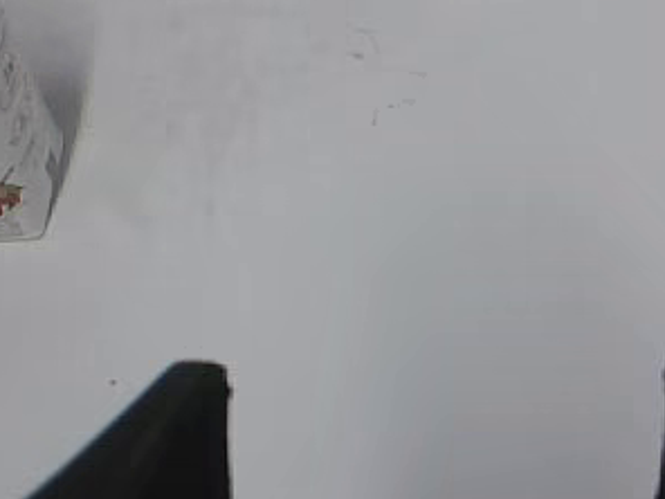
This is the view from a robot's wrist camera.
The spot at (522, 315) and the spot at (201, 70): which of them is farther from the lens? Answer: The spot at (201, 70)
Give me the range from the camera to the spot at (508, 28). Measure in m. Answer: 0.492 m
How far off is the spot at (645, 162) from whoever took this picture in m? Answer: 0.442 m
